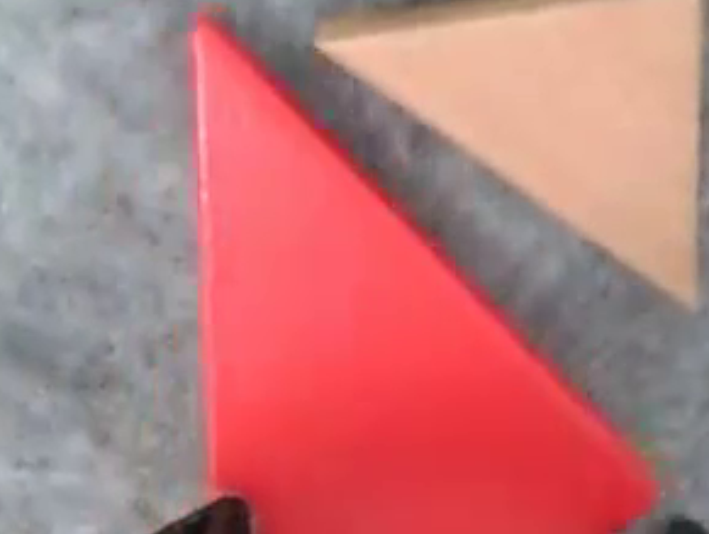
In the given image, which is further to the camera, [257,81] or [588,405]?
[588,405]

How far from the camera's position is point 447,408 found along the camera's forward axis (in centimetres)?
11.4

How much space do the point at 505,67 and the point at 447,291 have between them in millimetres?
22

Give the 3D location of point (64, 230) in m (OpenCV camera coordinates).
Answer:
(-0.030, -0.004, 0.114)

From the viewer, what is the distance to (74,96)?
0.11 meters

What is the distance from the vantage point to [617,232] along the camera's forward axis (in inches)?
4.60

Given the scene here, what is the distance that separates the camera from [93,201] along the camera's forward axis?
0.11 metres

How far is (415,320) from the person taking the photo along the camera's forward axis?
0.11 metres

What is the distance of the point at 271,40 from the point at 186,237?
0.86 inches

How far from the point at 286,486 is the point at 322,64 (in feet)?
0.14

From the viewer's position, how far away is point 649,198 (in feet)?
0.38

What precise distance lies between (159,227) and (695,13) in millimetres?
56

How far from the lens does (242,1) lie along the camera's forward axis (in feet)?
0.36

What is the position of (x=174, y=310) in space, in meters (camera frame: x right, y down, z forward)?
(-0.019, 0.005, 0.118)

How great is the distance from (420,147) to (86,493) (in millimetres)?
54

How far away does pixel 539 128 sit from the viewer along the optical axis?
111mm

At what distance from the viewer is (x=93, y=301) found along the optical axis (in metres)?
0.12

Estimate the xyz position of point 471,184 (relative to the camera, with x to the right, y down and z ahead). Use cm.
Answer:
(1.2, -0.9, 11.7)
